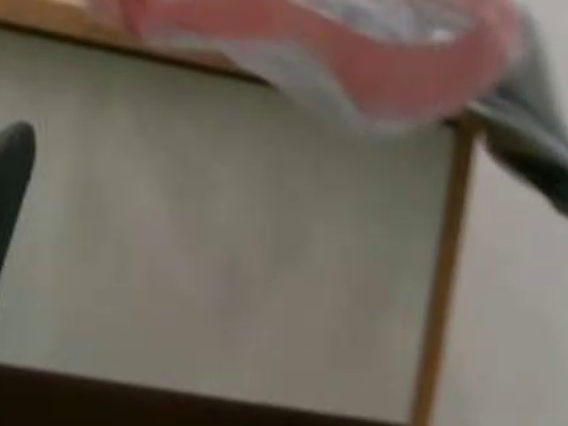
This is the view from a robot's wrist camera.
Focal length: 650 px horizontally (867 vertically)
Please identify which of point column 159, row 201 and point column 57, row 420 is nearest the camera. That would be point column 159, row 201.
By what amount is point column 500, row 312 deeper than point column 308, row 202? Just about 424 mm.
Of point column 486, row 353 and point column 63, row 209, which has the smaller depth? That would be point column 63, row 209.
Taking 1900 mm as the threshold, is point column 507, row 275 beyond it from the camera? (yes/no) No
